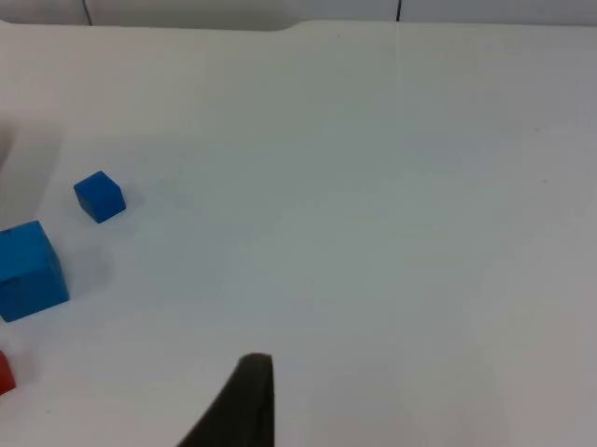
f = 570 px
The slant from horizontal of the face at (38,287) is 89°.
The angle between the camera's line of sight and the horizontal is 49°.
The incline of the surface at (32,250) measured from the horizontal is 2°.
